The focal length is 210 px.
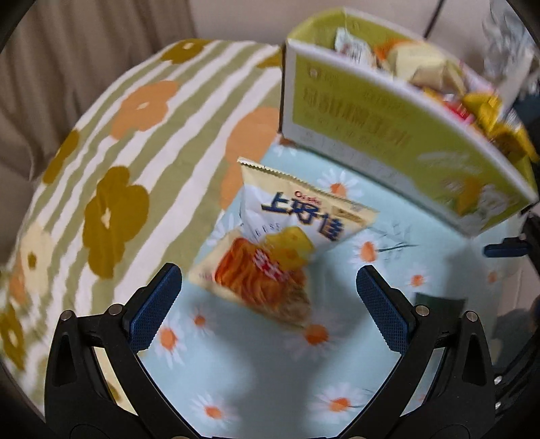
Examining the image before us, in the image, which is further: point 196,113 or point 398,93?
point 196,113

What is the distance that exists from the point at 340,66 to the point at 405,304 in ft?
0.504

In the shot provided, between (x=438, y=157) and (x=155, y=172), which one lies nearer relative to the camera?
(x=438, y=157)

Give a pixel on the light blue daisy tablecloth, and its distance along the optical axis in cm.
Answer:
(256, 378), 15.1 cm

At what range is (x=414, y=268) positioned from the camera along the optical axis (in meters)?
0.186

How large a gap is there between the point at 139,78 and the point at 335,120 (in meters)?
0.907

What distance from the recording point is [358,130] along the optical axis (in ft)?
0.553

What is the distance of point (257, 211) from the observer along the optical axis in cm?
14.9

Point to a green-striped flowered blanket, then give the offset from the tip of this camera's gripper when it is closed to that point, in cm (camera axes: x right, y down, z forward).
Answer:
(128, 142), offset (-44.0, -23.4, 37.8)

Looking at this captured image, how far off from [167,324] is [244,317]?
3.58 inches

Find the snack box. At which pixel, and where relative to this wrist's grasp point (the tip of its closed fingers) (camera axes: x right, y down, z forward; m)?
[387, 128], offset (0.099, -0.101, 0.016)

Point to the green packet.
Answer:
(438, 302)

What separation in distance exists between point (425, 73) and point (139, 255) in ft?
1.891

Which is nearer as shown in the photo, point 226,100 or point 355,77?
point 355,77

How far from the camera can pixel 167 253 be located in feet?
1.238

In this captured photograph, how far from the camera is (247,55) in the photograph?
625 mm

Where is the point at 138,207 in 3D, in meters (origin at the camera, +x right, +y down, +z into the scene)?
(-0.317, 0.001, 0.425)

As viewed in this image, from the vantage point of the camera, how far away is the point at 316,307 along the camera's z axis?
17.8cm

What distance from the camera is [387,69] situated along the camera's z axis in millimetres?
211

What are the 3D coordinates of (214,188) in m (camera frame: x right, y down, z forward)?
(-0.122, -0.040, 0.432)

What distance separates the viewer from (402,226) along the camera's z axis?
206 mm
